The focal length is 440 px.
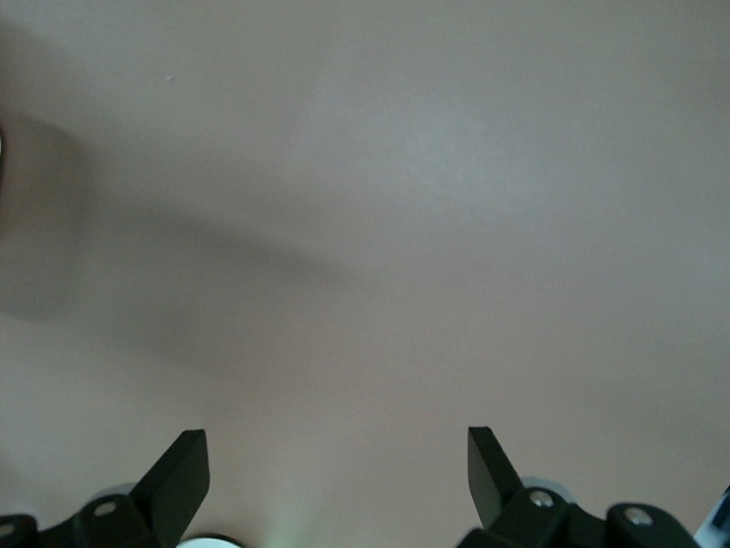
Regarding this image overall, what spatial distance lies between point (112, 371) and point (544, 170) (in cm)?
61.3

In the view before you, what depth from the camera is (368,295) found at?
1.855ft

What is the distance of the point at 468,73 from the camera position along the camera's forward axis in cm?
50.2

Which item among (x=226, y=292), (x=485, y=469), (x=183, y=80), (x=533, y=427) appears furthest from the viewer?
(x=533, y=427)

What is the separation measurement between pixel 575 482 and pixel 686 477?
16.2cm

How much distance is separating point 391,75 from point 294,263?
248mm

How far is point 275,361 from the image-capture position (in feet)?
1.92

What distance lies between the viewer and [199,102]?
1.656 ft

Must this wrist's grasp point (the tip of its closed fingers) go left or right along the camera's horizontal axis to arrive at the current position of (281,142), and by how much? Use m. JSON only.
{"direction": "left", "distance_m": 0.091}

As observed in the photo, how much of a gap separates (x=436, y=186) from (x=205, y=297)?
0.32 metres

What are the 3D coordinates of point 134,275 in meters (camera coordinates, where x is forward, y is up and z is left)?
(0.554, 0.000, 0.295)

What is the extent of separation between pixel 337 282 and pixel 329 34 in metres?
0.29

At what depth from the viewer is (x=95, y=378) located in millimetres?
588

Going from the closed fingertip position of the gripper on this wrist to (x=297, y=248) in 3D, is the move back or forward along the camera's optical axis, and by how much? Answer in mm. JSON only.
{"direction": "forward", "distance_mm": 385}

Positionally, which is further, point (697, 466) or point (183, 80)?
point (697, 466)

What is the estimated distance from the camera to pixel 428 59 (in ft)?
1.63

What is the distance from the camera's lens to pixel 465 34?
0.49 meters

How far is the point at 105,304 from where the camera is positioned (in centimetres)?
56.2

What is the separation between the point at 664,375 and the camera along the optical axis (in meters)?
0.60

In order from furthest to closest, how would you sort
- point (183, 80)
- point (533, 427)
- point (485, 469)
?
point (533, 427) > point (183, 80) > point (485, 469)

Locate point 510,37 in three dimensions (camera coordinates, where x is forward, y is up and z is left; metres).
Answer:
(0.493, 0.268, -0.160)

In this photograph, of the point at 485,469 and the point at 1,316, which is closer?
the point at 485,469

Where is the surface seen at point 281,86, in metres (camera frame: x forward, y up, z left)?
(0.502, 0.216, 0.099)

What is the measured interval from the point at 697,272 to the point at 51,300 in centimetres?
83.2

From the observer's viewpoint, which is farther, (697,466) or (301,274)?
(697,466)

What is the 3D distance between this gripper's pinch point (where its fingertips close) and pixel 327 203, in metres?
0.40

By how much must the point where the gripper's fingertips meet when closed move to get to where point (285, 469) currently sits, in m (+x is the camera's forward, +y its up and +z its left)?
(0.464, -0.217, 0.107)
